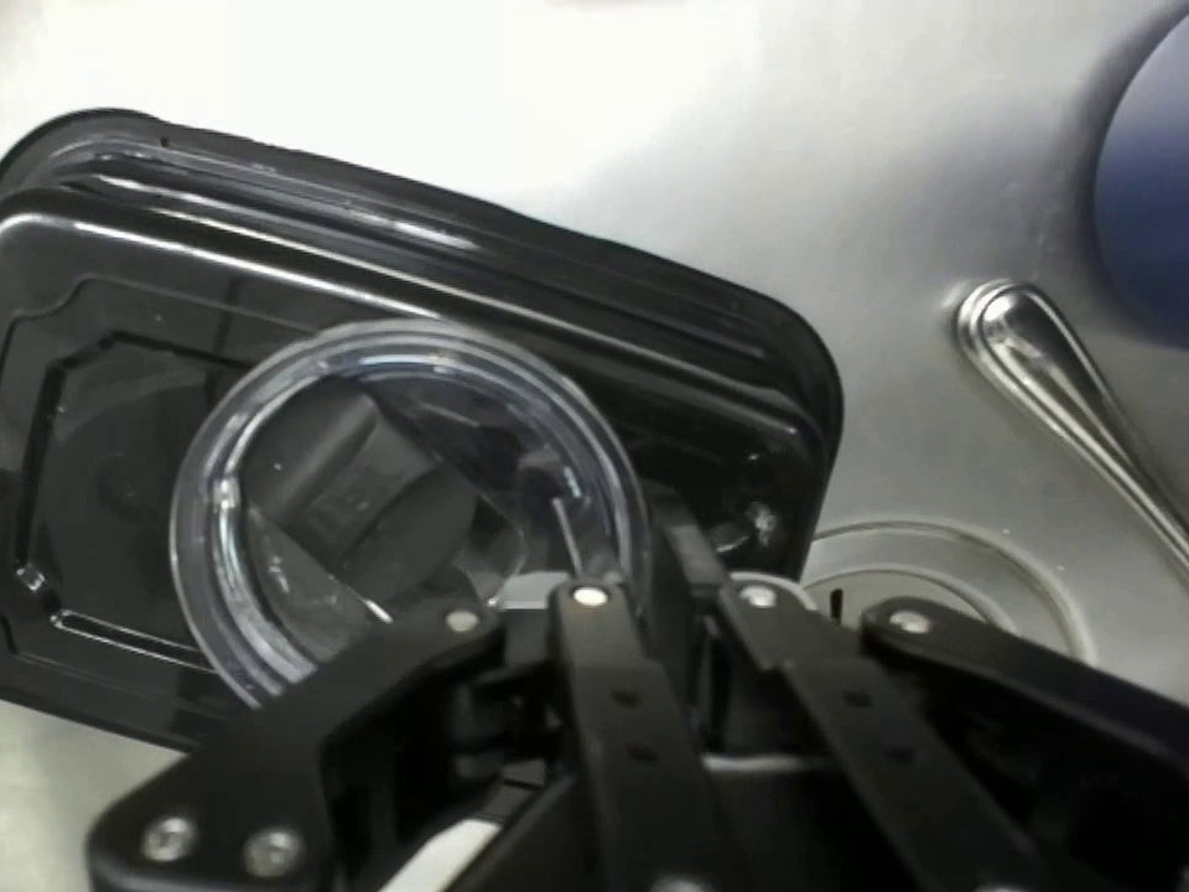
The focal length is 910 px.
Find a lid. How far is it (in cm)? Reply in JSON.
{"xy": [406, 475], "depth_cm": 17.9}
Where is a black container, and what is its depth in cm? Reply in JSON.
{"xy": [181, 245], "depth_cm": 17.3}
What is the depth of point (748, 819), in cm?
8.6
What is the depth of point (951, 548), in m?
0.23
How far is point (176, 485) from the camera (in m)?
0.19
